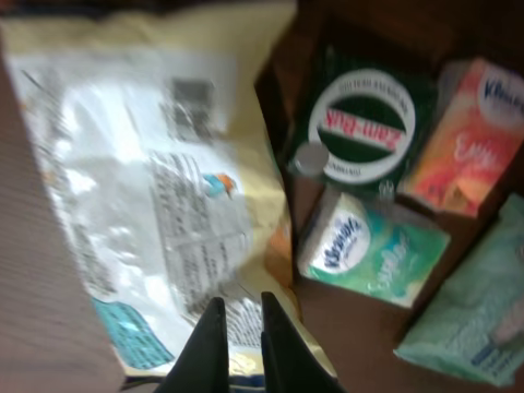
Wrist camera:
The orange tissue pack located at column 469, row 138 has a depth from the camera of 180 mm.
Along its longest axis, the orange tissue pack located at column 469, row 138 measures 76 mm.
Measured point to point, the orange tissue pack located at column 469, row 138 and the round green tin located at column 356, row 115 are 61 mm apart.
